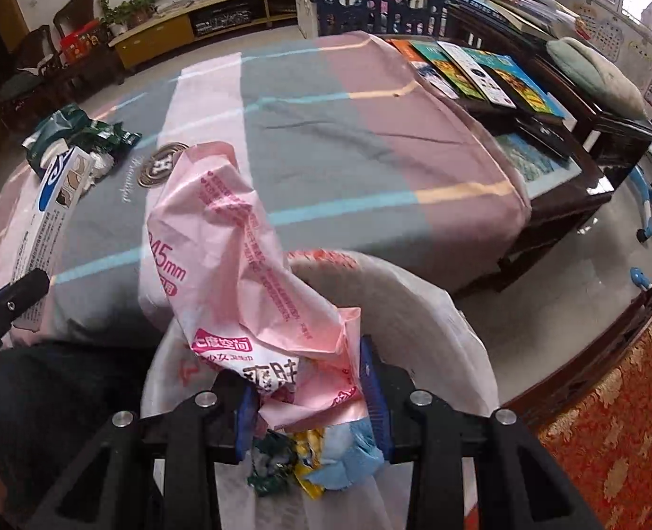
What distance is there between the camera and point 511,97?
31.8 centimetres

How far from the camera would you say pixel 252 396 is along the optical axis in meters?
0.08

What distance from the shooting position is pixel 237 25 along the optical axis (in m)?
1.58

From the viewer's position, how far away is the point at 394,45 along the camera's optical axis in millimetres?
433

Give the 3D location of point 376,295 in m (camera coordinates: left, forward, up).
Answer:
(-0.044, 0.251, -0.027)

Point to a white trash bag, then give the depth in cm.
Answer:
(419, 313), 23.0 cm

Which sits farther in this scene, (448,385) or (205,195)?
(448,385)

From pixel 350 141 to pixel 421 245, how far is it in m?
0.15

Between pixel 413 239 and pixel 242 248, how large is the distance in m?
0.20

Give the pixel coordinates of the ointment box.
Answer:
(52, 209)

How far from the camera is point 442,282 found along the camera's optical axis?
31.5 centimetres

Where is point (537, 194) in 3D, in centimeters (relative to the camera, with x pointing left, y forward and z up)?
(-26.8, 28.8, 8.9)

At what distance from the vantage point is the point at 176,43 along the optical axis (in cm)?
151.7

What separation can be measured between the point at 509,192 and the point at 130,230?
43.1 cm

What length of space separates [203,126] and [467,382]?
1.409ft

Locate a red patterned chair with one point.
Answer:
[627,413]

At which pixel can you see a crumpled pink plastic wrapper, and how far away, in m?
[230,266], 0.090 m

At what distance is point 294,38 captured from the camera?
1.57m

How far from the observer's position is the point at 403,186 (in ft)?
0.92

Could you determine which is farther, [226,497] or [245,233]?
[226,497]

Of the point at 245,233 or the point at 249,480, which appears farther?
the point at 249,480
